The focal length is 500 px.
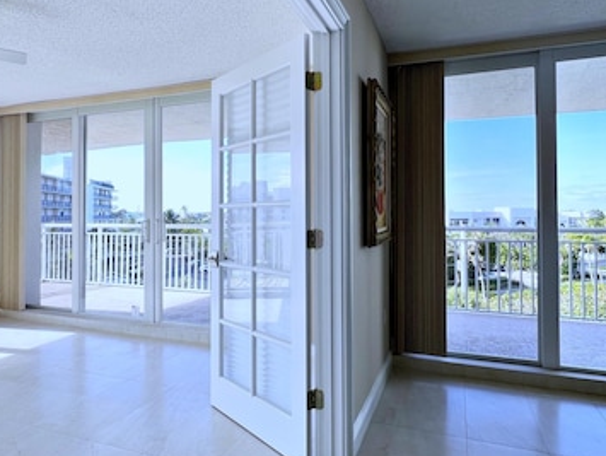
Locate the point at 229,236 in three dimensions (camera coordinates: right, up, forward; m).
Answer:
(-0.44, -0.05, 2.99)

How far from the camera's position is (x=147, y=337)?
4.60 metres

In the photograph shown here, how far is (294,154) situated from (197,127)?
9.31 feet

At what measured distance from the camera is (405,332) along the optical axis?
3830 millimetres

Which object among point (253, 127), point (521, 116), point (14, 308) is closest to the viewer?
point (253, 127)

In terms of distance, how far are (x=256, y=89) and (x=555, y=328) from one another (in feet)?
8.34

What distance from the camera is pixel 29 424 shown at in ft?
8.98

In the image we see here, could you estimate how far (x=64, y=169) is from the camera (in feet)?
16.8

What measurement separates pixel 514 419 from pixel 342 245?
1561mm

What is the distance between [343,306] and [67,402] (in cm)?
189

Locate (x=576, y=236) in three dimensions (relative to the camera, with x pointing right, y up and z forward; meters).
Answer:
(2.52, -0.07, 4.83)

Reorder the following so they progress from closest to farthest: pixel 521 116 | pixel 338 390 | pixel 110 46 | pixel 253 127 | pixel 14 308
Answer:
pixel 338 390
pixel 253 127
pixel 110 46
pixel 521 116
pixel 14 308

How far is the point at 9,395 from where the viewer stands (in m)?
3.12

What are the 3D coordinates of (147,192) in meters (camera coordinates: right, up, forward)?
(-1.45, 0.34, 4.58)

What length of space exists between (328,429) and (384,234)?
128cm

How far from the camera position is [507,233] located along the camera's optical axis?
16.2 feet

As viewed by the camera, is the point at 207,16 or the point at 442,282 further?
the point at 442,282

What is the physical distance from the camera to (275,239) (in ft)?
8.55

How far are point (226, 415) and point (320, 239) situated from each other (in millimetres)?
1279

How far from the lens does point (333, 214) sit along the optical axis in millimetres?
2346

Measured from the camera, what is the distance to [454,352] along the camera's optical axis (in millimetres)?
3875

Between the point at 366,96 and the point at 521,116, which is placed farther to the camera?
the point at 521,116

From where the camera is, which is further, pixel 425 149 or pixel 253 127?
pixel 425 149
